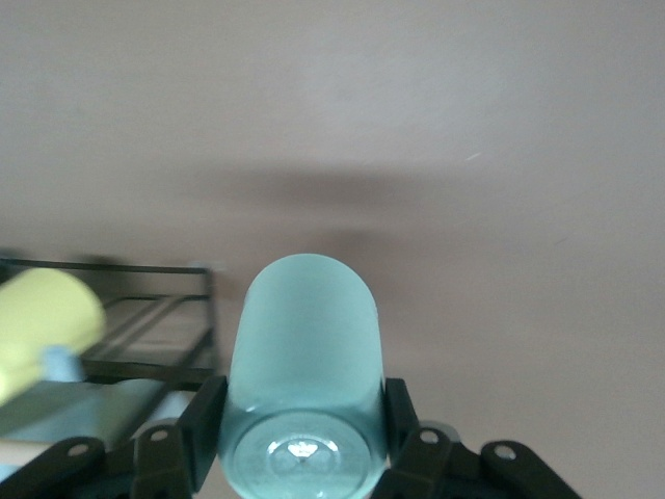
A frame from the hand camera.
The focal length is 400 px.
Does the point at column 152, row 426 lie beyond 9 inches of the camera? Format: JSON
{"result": false}
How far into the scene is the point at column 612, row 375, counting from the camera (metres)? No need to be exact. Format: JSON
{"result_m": 0.39}
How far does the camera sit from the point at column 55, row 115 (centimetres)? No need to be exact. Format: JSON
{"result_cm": 35}
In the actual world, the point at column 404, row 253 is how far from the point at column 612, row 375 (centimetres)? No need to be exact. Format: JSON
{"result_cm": 24}
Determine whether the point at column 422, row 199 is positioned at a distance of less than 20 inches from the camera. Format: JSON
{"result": true}
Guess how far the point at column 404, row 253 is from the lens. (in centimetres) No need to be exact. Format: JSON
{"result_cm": 37}
